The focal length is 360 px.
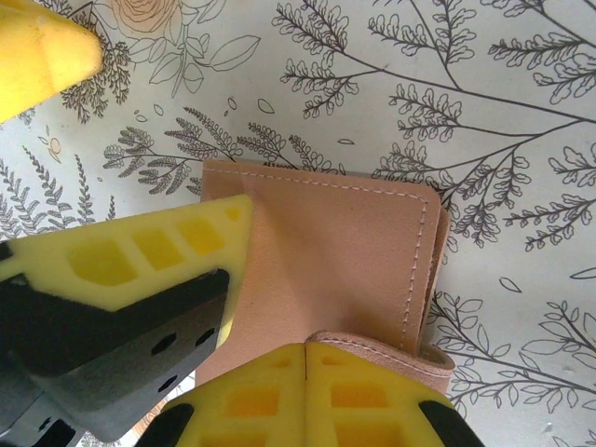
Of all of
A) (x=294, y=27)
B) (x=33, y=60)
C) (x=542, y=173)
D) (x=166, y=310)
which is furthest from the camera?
(x=33, y=60)

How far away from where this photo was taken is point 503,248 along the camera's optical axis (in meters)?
0.093

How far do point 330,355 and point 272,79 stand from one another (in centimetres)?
8.2

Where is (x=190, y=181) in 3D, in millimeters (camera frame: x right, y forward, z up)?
(-41, 136, 16)

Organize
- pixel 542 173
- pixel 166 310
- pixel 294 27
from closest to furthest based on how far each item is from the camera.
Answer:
pixel 166 310 < pixel 542 173 < pixel 294 27

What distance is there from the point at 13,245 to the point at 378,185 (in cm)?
7.9

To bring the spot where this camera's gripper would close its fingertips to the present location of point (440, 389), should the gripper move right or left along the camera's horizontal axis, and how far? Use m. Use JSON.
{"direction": "right", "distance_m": 0.036}

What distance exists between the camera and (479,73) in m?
0.087

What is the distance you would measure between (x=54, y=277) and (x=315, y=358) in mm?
53

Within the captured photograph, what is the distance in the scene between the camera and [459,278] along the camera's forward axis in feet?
0.325

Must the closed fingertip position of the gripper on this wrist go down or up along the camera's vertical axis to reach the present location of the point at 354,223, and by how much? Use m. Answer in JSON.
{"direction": "up", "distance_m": 0.036}

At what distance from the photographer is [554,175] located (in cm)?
8.4

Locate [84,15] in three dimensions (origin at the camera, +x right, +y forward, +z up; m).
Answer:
(-0.087, 0.145, 0.084)

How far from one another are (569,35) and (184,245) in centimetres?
9.5

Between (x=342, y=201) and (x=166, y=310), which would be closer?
(x=166, y=310)

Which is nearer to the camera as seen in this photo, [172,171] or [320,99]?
[320,99]

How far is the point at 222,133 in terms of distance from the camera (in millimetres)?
125

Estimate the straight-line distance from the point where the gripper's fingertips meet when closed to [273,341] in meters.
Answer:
0.029

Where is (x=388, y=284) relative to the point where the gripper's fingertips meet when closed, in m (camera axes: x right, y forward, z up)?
(0.023, 0.006, 0.019)

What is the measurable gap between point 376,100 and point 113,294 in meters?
0.080

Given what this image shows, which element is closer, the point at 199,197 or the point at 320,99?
the point at 320,99

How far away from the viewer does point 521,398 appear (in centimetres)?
9.8

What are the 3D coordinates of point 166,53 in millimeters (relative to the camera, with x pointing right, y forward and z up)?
(-48, 129, 61)

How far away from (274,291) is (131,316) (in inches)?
2.35

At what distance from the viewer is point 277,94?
0.370ft

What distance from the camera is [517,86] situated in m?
0.084

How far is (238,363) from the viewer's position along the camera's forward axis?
0.427 ft
